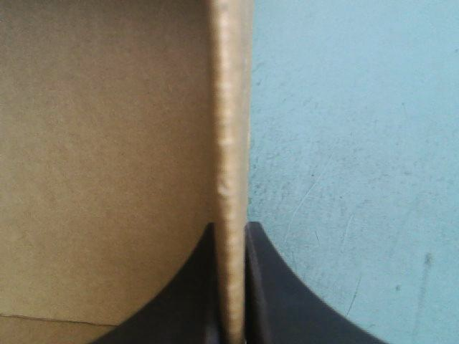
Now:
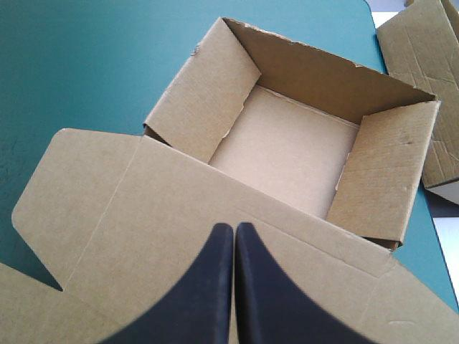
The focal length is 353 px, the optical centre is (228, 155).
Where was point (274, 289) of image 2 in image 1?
on the gripper
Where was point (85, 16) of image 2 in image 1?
out of view
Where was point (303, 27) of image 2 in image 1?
out of view
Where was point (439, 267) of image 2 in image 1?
out of view
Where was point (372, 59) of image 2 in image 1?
out of view
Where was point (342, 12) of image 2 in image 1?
out of view
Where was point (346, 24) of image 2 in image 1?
out of view
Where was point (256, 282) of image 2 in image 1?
on the gripper
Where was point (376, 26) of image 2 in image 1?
out of view
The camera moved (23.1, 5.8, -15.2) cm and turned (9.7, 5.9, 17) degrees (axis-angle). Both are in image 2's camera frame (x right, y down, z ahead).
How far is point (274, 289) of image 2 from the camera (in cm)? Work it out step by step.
In image 1: it moves with the camera, so can't triangulate
Estimated depth ~ 7.9 cm
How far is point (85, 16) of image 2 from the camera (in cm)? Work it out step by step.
In image 1: out of view, so can't triangulate
Estimated depth ~ 57.9 cm
